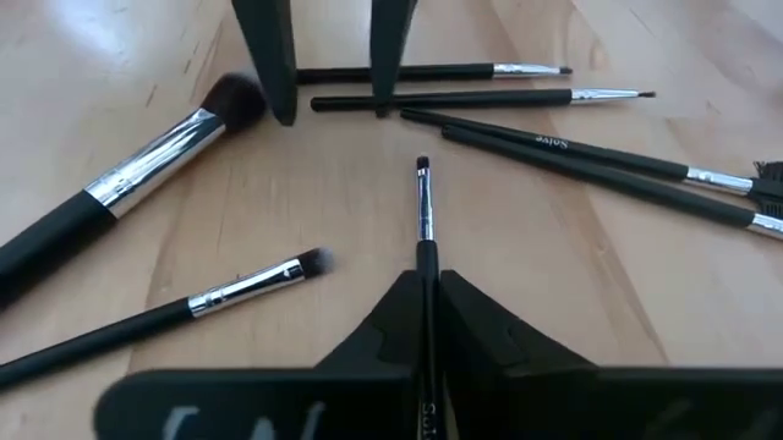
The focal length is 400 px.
**Question:** Would shifting the thin brush at pixel x=738, y=218 a little to the left in the picture bring it closer to the silver ferrule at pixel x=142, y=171 there?
A) no
B) yes
**Answer:** B

**Question:** In this frame rotated by 180 degrees, is the thin brush at pixel x=738, y=218 to the left or right of the silver ferrule?
A) right
B) left
**Answer:** B

**Question:** Imagine arms parked at each side of the frame. Which arm, right or left, would need to stretch less to reach the makeup brush at pixel x=80, y=220?
A) right
B) left
**Answer:** B

**Question:** Compared with the right side of the image, does the left side show less or more of the makeup brush at pixel x=80, y=220?
A) more
B) less
**Answer:** A

